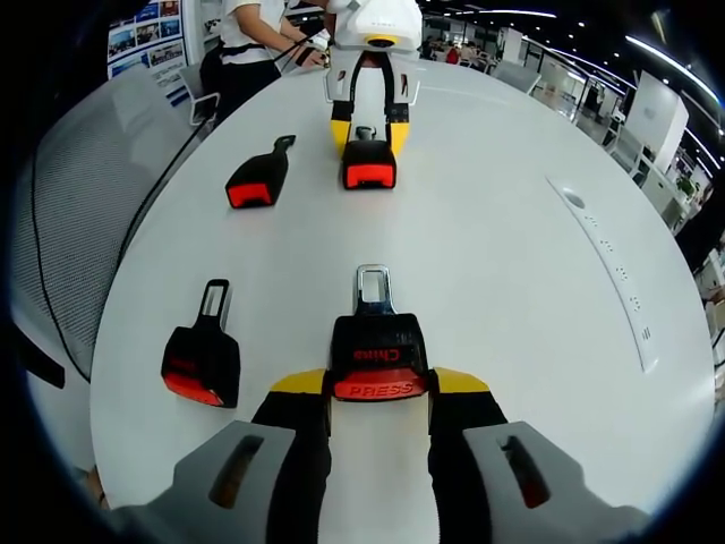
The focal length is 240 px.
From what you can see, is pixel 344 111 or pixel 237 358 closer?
pixel 237 358

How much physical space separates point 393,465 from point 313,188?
0.237m

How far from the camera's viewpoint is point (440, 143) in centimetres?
29.2

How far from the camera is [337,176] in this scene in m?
0.237

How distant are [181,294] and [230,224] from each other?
0.080 m

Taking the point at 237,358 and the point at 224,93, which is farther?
the point at 224,93

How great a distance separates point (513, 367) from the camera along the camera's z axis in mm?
128

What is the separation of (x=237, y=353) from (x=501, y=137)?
18.40 inches

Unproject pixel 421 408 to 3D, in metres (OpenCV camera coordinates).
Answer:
(0.029, 0.079, 0.117)

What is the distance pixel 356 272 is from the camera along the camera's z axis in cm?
16.9

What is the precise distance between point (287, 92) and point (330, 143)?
428mm

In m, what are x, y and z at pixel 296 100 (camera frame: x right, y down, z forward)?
(-0.171, -0.392, 0.440)

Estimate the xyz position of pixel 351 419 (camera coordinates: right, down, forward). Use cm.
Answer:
(-1.0, 8.3, 11.3)

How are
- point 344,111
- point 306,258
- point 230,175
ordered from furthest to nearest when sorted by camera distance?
point 230,175, point 344,111, point 306,258

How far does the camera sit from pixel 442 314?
0.151 meters

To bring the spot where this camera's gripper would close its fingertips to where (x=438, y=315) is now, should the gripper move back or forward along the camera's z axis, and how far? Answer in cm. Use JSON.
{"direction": "forward", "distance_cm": 2.6}

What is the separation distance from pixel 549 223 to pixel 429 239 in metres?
0.156

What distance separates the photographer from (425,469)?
95 millimetres

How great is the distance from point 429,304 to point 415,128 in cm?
29.0

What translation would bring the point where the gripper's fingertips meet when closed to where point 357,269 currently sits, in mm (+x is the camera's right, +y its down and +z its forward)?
(-13, -62, 45)

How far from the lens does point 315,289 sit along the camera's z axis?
0.528 ft

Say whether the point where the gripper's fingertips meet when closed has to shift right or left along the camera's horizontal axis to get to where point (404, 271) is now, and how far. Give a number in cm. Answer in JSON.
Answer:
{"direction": "right", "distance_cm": 2.1}

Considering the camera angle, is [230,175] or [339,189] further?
[230,175]

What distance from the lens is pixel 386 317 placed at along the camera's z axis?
12.6 cm

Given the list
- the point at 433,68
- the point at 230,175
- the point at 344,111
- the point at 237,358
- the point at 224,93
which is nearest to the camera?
the point at 237,358

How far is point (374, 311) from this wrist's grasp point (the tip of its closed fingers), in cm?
4.1

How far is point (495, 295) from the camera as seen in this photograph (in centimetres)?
15.9
